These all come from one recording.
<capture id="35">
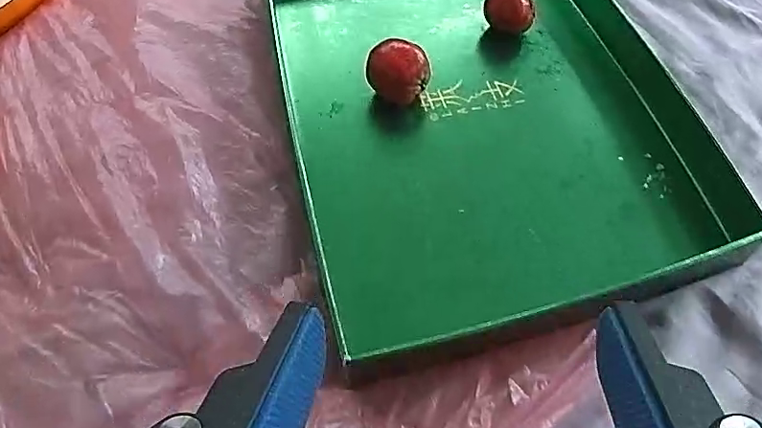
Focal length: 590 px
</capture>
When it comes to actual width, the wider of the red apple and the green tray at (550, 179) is the green tray.
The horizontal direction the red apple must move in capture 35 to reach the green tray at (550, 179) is right.
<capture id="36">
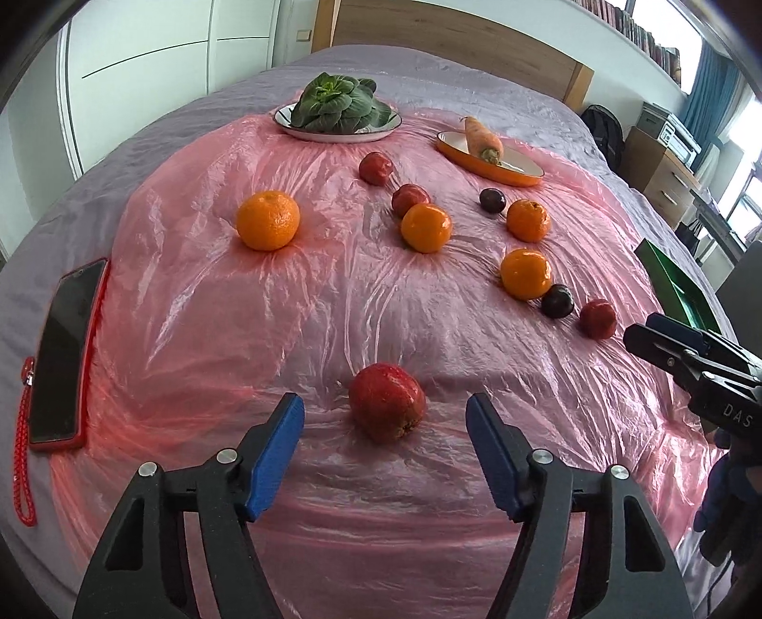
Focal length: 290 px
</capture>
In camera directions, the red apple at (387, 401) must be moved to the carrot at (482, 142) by 131 mm right, 269 mm up and 200 mm forward.
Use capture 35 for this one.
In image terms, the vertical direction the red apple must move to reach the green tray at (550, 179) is down.
